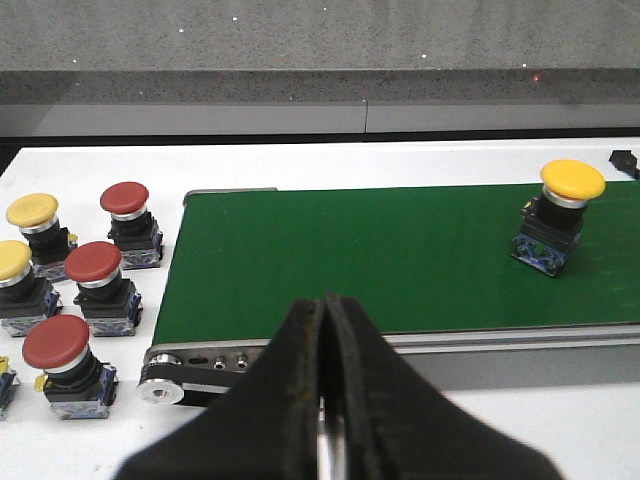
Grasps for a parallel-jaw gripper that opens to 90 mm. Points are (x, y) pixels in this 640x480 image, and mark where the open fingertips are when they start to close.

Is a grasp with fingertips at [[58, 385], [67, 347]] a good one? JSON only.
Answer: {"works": false, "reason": "too_narrow"}

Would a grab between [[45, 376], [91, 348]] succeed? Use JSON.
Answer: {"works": false, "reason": "too_narrow"}

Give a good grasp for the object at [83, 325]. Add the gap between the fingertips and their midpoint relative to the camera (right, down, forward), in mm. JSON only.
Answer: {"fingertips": [[20, 391], [113, 335]], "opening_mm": 61, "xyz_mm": [-164, 94, 322]}

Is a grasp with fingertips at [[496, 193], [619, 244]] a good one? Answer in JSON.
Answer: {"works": true}

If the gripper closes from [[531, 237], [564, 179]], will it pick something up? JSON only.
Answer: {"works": true}

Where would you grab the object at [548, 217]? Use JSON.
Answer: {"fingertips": [[515, 203], [603, 216]]}

